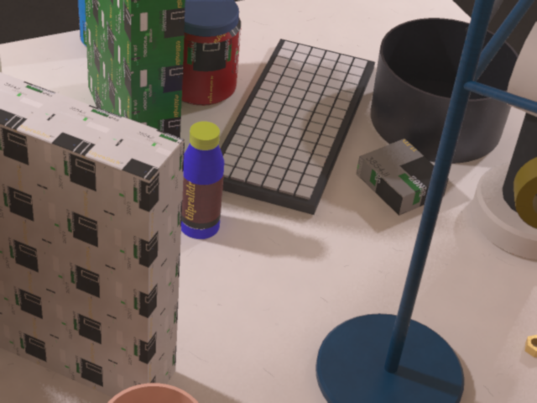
What's the distance to pixel x=185, y=291 from the camera position?
(a) 208.9 cm (b) 108.1 cm

(b)

Tell me which of the jar at x=211, y=51 and the bottle at x=202, y=182 is more distant from the lens.
(a) the bottle (b) the jar

(b)

Distance between the bottle at x=202, y=182 and the box at x=397, y=175 please
(a) 39.9 cm (b) 24.1 cm

(b)

Seen from the camera, which is farther off, the keyboard at x=294, y=125 or pixel x=67, y=110?
(a) pixel x=67, y=110 (b) the keyboard at x=294, y=125

(b)

Report the depth value at pixel x=111, y=356.
(a) 93.7 cm (b) 203.4 cm

(a)

What's the z-distance of pixel x=342, y=166 from the camera?
(a) 124.6 cm (b) 49.6 cm (c) 78.6 cm (d) 31.3 cm

(a)

camera to the box at x=397, y=175 distance pls
(a) 36.1 cm (b) 217.9 cm (c) 65.7 cm (d) 119.7 cm

(d)

is pixel x=403, y=313 closer than 60 cm to the camera
(a) No (b) Yes

(a)

